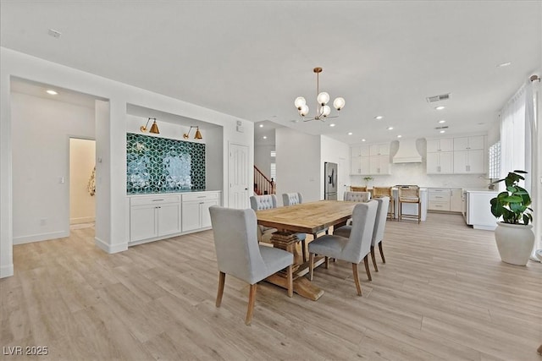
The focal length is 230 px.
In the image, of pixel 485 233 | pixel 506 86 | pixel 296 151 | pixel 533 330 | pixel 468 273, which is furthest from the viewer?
pixel 296 151

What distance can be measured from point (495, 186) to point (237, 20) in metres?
6.48

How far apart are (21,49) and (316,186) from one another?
641cm

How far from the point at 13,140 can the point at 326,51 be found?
17.3ft

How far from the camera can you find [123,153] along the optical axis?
359 centimetres

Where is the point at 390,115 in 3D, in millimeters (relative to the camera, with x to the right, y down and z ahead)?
(2698, -1468, 5109)

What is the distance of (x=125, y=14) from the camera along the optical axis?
201 cm

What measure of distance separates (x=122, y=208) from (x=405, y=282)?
400 centimetres

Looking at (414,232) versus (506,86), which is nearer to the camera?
(506,86)

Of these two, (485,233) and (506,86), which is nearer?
(506,86)

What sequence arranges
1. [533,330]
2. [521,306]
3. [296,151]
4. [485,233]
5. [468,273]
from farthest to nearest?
[296,151]
[485,233]
[468,273]
[521,306]
[533,330]

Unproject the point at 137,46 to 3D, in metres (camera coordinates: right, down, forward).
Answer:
(-1.46, -1.48, 2.49)

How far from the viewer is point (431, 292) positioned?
7.32ft

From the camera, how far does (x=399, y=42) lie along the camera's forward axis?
2387 mm

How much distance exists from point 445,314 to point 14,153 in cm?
634

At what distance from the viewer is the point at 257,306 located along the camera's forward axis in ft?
6.59

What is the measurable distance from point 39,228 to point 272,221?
473 cm

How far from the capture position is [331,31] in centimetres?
221

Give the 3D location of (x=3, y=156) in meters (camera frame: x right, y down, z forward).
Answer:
(-3.04, -0.27, 2.59)

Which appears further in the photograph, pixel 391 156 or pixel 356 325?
pixel 391 156

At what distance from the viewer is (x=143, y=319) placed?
5.95ft

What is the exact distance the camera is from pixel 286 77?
3221mm

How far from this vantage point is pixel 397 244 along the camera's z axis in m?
3.85
